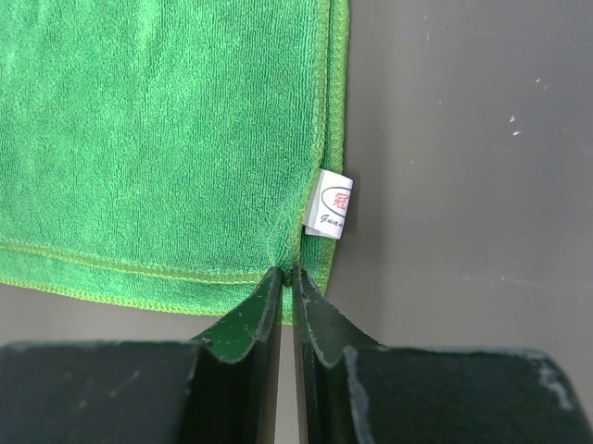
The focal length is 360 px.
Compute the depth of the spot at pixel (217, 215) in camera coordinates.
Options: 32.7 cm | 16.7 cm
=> 16.7 cm
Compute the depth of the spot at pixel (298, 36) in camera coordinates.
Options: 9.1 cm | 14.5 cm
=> 14.5 cm
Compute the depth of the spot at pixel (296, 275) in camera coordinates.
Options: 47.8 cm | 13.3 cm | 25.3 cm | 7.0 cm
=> 13.3 cm
